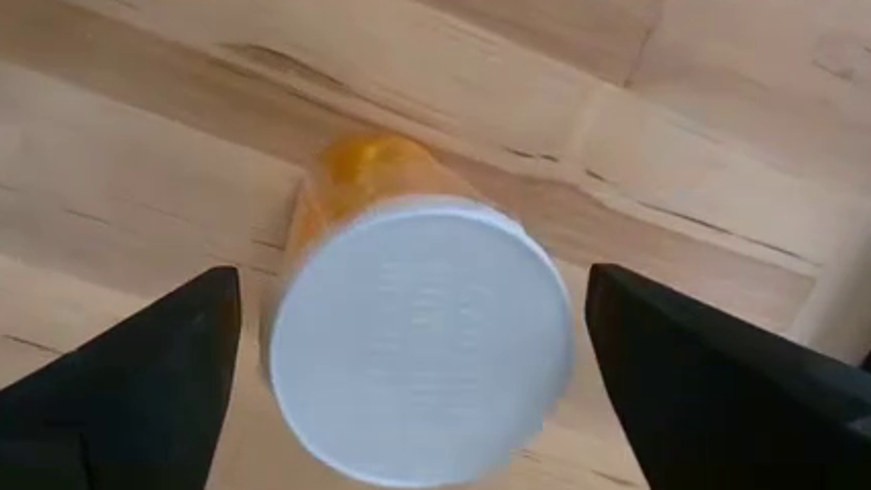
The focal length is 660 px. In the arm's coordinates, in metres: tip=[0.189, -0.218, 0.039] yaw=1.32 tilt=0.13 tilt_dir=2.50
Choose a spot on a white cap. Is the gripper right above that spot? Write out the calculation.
White cap: pixel (421, 335)
Going straight down, the gripper lands at: (423, 290)
Gap right in the picture ≈ -0.002 m
Gap up in the picture ≈ 0.001 m
Picture right, in the arm's axes = (cos(yaw), sin(yaw)) = (cos(1.32), sin(1.32)) = (0.248, 0.969)
Picture up, in the arm's axes = (-sin(yaw), cos(yaw)) = (-0.969, 0.248)
Move = gap right * picture right + gap up * picture up = -0.002 * (0.248, 0.969) + 0.001 * (-0.969, 0.248) = (-0.001, -0.002) m
Goal = tip + move = (0.189, -0.218) + (-0.001, -0.002) = (0.188, -0.220) m
Distance to move = sqrt((-0.001)^2 + (-0.002)^2) = 0.002 m
Lined up (within 0.02 m)? 0.002 < 0.02, so yes
